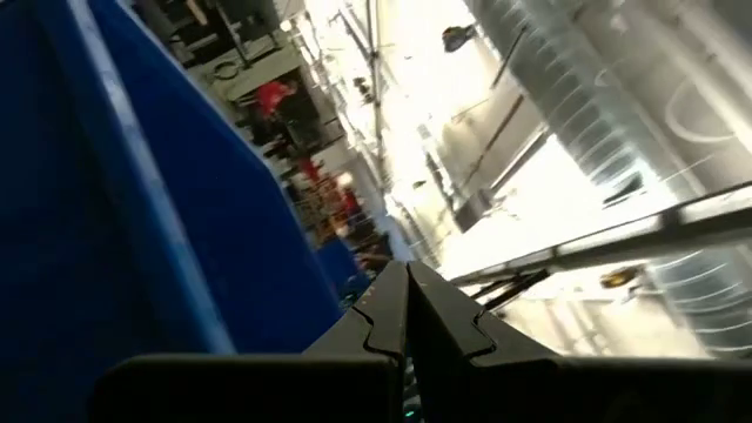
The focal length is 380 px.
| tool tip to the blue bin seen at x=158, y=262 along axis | 49 mm |
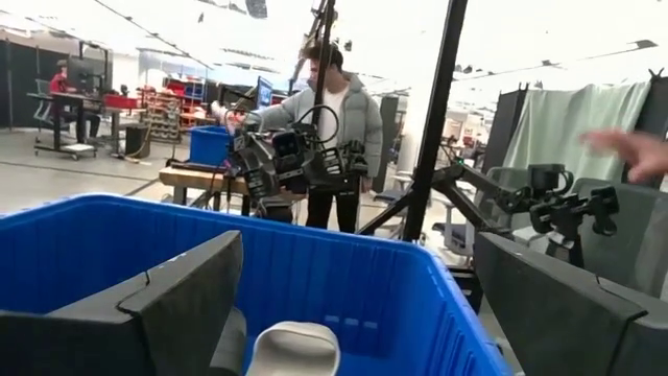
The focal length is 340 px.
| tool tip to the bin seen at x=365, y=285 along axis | 350 mm |
